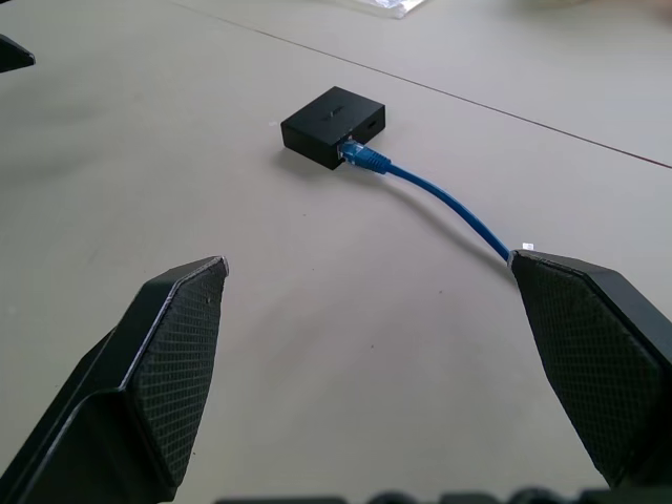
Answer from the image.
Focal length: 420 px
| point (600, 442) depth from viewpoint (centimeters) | 6.8 |
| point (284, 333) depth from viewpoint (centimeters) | 17.4 |
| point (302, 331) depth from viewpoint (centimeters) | 17.4 |
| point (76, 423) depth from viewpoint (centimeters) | 5.3 |
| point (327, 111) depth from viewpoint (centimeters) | 26.4 |
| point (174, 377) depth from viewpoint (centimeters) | 6.9 |
